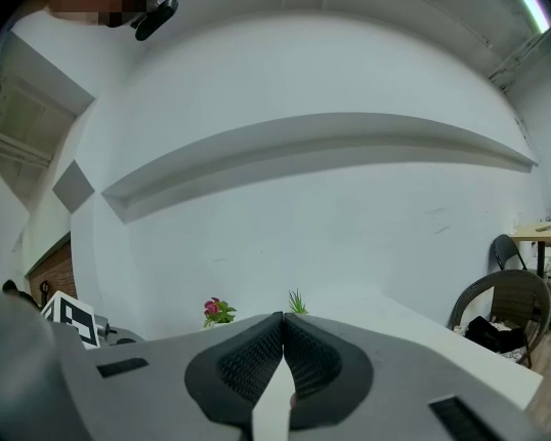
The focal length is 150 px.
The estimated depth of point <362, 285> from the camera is fifty-five centimetres.
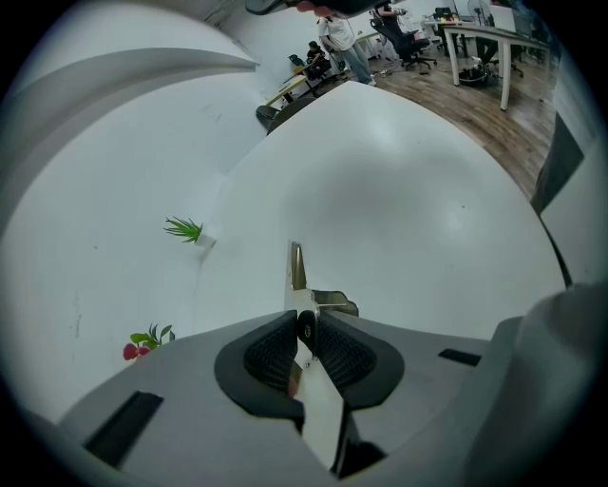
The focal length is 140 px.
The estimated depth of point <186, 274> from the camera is thirty-three centimetres.
